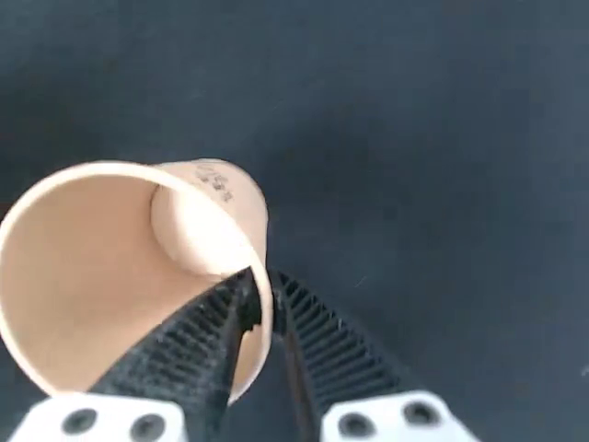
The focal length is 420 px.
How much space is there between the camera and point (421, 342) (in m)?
0.31

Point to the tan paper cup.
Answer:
(93,275)

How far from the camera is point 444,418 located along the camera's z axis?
0.254 ft

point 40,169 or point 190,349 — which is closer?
point 190,349

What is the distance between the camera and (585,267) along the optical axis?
325 millimetres

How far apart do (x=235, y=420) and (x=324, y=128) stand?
0.20 meters

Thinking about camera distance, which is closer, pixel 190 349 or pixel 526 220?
pixel 190 349

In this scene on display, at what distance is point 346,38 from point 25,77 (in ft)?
0.67

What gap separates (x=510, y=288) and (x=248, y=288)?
0.876 feet

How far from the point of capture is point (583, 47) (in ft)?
1.00

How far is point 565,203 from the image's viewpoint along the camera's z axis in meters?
0.32

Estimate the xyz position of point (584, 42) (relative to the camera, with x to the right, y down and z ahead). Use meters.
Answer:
(0.216, -0.126, 0.304)

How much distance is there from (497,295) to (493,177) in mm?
89

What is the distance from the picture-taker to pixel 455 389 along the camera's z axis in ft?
1.03

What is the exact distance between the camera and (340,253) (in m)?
0.30

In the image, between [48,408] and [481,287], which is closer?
[48,408]

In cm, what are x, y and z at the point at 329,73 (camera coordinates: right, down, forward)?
(2.7, -9.9, 29.1)

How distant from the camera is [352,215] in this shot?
0.30m
